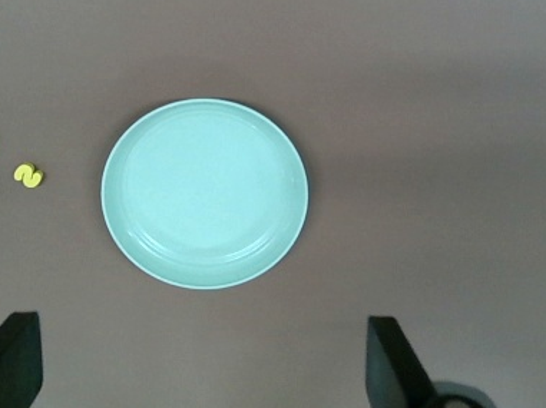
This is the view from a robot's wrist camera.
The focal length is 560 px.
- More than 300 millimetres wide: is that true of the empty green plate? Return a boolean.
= False
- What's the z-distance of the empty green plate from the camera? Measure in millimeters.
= 555
